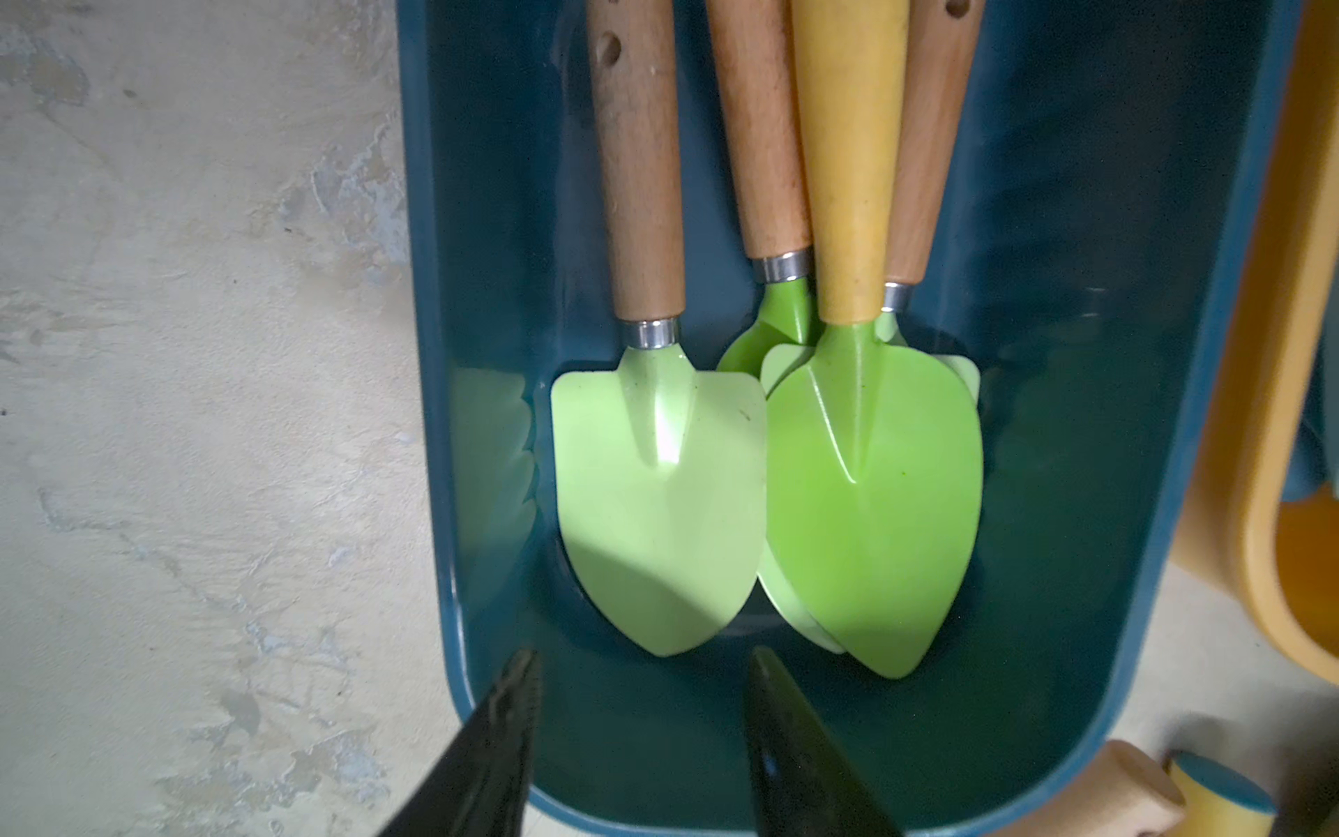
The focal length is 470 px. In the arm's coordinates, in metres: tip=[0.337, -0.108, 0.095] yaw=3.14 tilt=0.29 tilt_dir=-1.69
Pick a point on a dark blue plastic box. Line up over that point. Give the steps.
Dark blue plastic box: at (1087, 434)
Where the gripper would land: (646, 528)
Gap right in the image ≈ 0.109 m
Gap up in the image ≈ 0.039 m
Image right, in the arm's axes = (cos(yaw), sin(yaw)) = (cos(3.14), sin(3.14)) = (-1.000, 0.002)
Image up, in the arm's axes = (-sin(yaw), cos(yaw)) = (-0.002, -1.000)
Move = gap right × image right + gap up × image up = 0.109 × (-1.000, 0.002) + 0.039 × (-0.002, -1.000) = (-0.109, -0.039) m
Goal = tip + move = (0.337, -0.108) + (-0.109, -0.039) = (0.228, -0.147) m
Distance to move = √((-0.109)² + (-0.039)²) = 0.116 m
Lined up before moving (within 0.02 m)? 0.116 ≥ 0.02, so no
